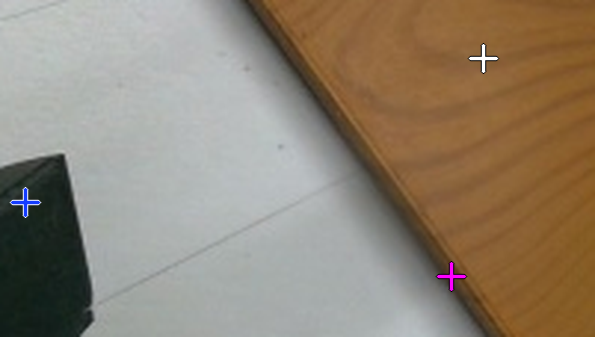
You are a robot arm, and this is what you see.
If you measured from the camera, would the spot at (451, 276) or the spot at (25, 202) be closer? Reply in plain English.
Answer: Between the spot at (25, 202) and the spot at (451, 276), the nearer to the camera turns out to be the spot at (25, 202).
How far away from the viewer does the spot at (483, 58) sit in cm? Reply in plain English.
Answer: The camera is separated from the spot at (483, 58) by 22.5 centimetres.
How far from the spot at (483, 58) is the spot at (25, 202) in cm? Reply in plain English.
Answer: The actual distance between the spot at (25, 202) and the spot at (483, 58) is close to 18.1 centimetres.
